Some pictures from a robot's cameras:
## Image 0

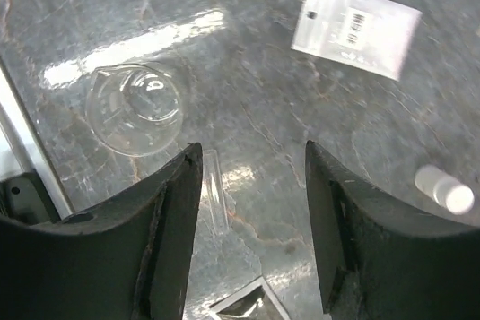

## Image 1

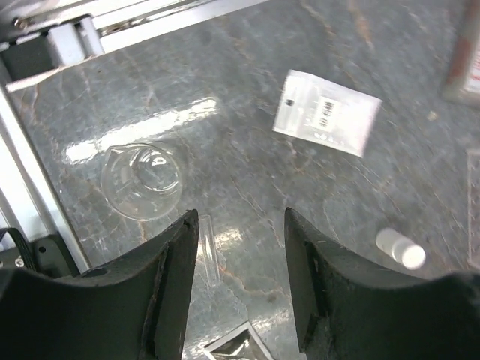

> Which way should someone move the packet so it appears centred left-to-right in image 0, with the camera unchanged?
left
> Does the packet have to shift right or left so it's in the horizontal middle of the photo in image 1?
left
